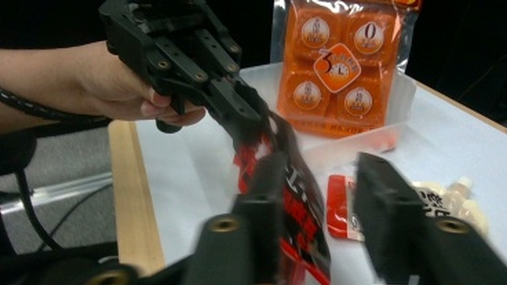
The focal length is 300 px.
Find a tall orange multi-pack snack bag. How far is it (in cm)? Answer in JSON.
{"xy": [346, 46], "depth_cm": 37.9}
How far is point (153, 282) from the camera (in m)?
0.065
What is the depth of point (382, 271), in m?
0.083
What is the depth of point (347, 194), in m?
0.324
